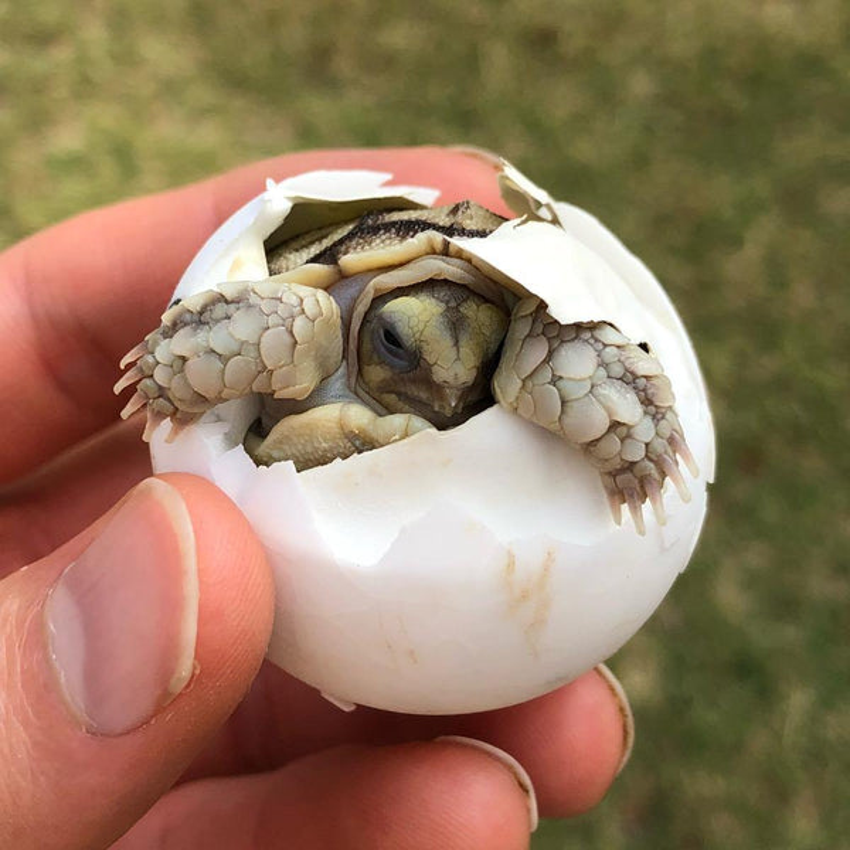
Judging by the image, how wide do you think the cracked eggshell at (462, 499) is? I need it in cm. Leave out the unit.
4.2
